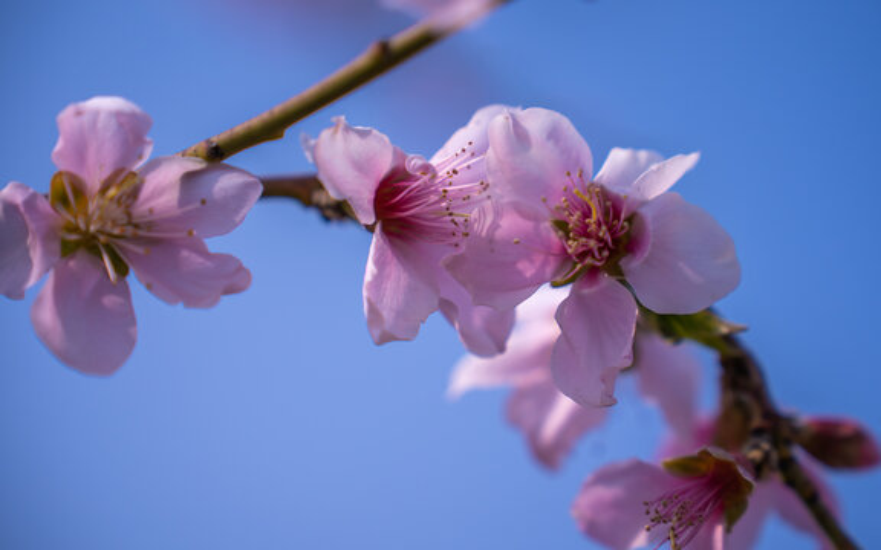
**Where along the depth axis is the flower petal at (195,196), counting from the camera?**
~12.3 cm

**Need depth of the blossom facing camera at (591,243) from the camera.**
~12.6 cm

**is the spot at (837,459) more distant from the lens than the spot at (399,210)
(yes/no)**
Yes

